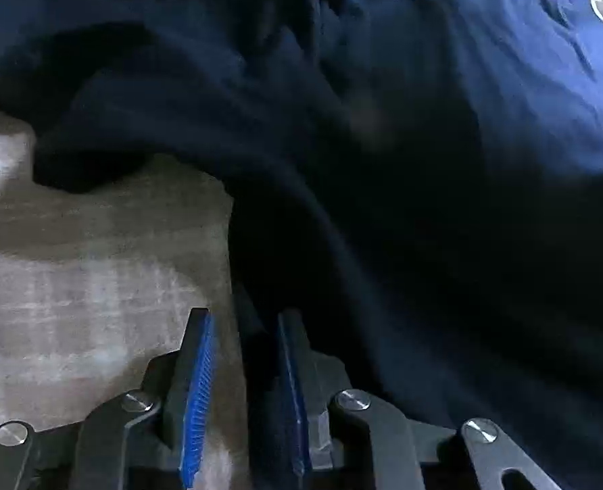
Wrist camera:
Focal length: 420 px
**Estimate the distance between the camera and the spot at pixel (130, 476).
1. 10.3 cm 2. 6.3 cm**
2

**Estimate depth: the spot at pixel (284, 23).
1. 14.9 cm 2. 117.3 cm 3. 58.9 cm 4. 29.6 cm**
1

**Work out how far the spot at pixel (488, 431) is from the camera's viewpoint.
1. 30.5 cm 2. 19.0 cm 3. 7.3 cm 4. 11.8 cm**
3

**How far does the spot at pixel (219, 482) lie from the point of view of this shot?
1. 6.4 cm 2. 12.6 cm**
2

**Check whether the distance from the camera to the spot at pixel (32, 58) exceeds 8 cm.
1. Yes 2. No**
1

**Estimate how far from the lens the spot at pixel (347, 195) is.
1. 14.9 cm 2. 10.4 cm**
1

